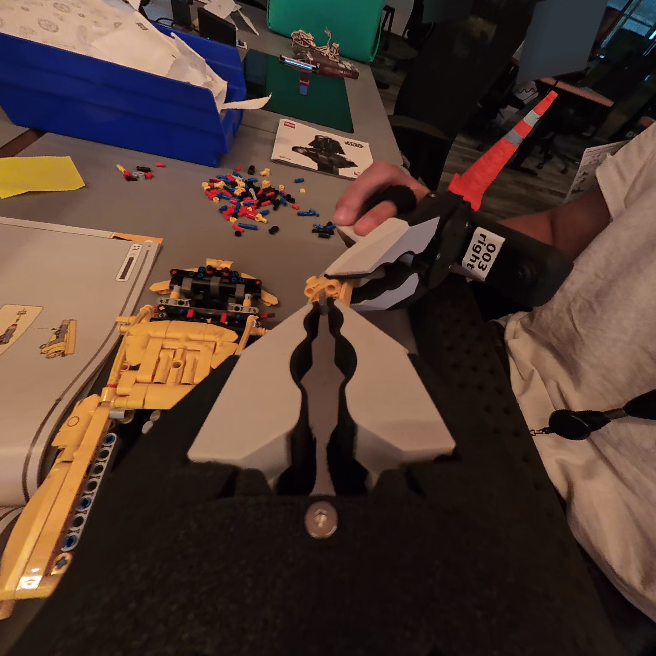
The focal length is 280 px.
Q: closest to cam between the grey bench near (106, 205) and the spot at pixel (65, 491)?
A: I'd say the spot at pixel (65, 491).
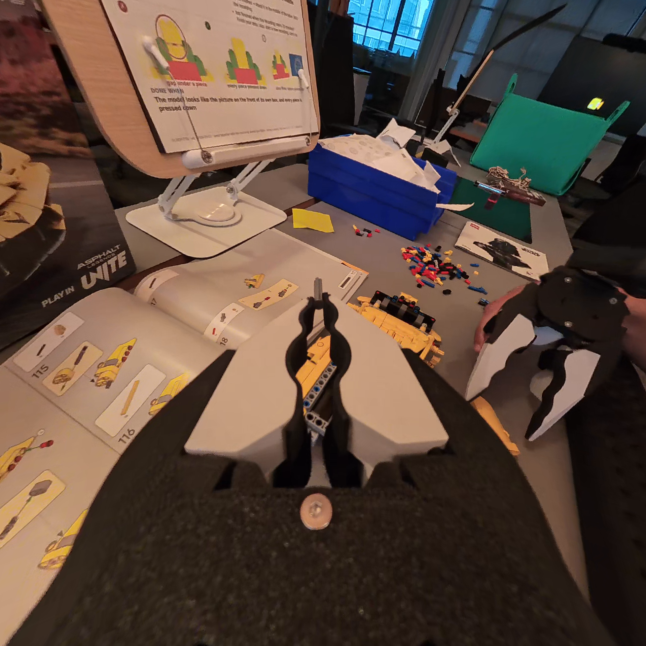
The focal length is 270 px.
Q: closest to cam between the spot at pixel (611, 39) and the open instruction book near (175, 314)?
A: I'd say the open instruction book near (175, 314).
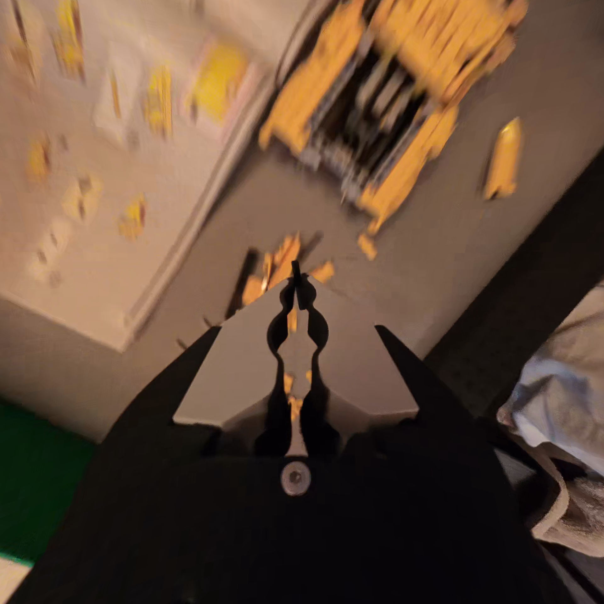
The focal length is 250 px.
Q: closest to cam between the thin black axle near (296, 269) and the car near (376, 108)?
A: I'd say the thin black axle.
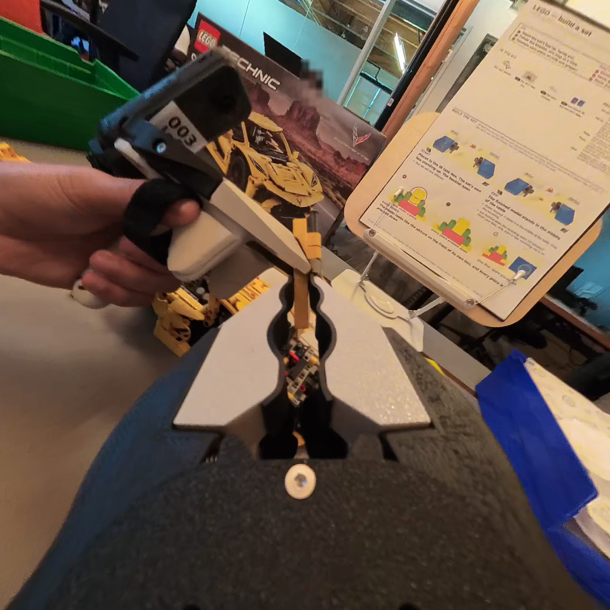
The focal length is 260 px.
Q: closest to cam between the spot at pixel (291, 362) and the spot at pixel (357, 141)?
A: I'd say the spot at pixel (291, 362).
